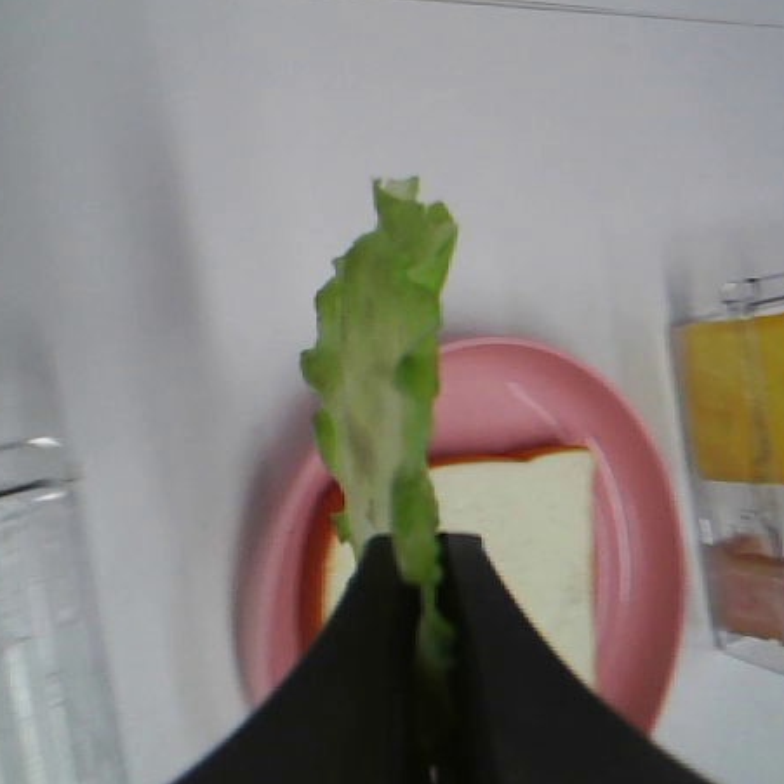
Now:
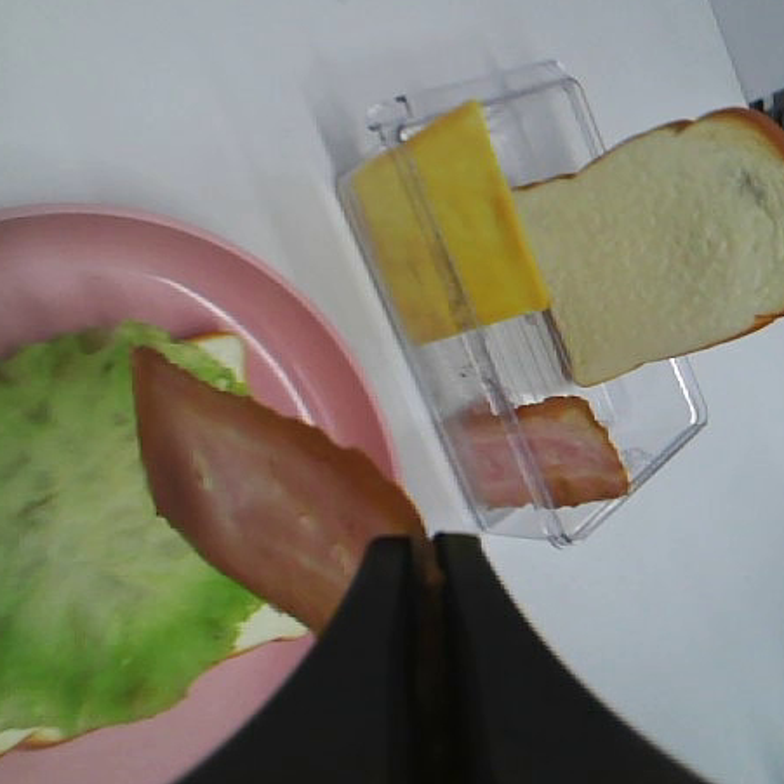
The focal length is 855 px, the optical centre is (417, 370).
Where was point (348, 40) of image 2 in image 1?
[700, 212]
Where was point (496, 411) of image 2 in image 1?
[769, 555]
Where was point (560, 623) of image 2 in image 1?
[763, 743]
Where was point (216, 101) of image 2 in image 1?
[600, 253]
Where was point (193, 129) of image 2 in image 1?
[581, 273]
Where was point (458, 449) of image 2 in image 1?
[713, 573]
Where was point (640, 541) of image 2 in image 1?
out of view
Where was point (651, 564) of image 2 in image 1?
out of view
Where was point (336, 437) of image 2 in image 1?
[639, 544]
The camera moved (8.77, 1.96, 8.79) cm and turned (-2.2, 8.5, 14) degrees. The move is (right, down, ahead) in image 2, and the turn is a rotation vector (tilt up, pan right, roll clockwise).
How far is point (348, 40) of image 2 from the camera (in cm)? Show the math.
In image 1: (700, 212)
Lens distortion: small
With the camera's turn undone = (700, 212) rotated by (2.2, -8.5, -14) degrees = (519, 137)
Parallax in x = 519 - 348 = 171 px
Pixels from centre = 519 - 417 = 102 px
Depth = (focal length * move right - pixels from centre * move ahead) / parallax = (855 * 8.77 - 102 * 8.79) / 171 = (7498.35 - 896.58) / 171 = 6601.77 / 171 = 38.6 cm
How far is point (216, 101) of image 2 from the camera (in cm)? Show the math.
In image 1: (600, 253)
Lens distortion: small
With the camera's turn undone = (600, 253) rotated by (2.2, -8.5, -14) degrees = (435, 197)
Parallax in x = 435 - 216 = 219 px
Pixels from centre = 435 - 417 = 18 px
Depth = (focal length * move right - pixels from centre * move ahead) / parallax = (855 * 8.77 - 18 * 8.79) / 219 = (7498.35 - 158.22) / 219 = 7340.13 / 219 = 33.5 cm
